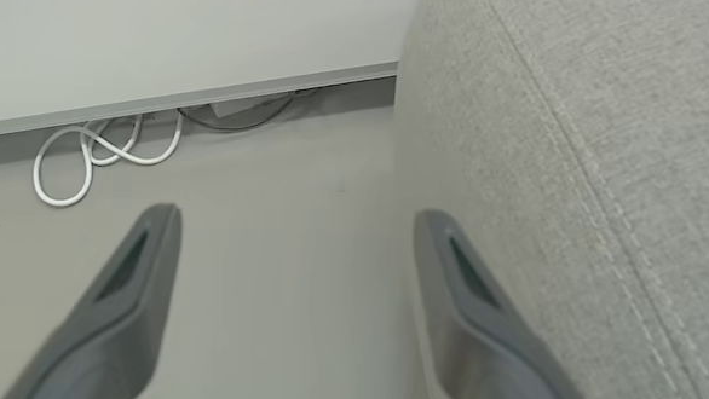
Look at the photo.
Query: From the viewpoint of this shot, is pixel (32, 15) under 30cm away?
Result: no
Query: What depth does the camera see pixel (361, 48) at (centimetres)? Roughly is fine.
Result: 72cm
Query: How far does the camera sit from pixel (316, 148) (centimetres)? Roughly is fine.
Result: 75cm
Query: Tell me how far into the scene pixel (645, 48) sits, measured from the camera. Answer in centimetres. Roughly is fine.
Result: 23cm
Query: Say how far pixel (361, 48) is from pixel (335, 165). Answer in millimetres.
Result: 144mm
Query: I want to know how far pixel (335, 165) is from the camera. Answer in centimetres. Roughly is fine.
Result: 73cm
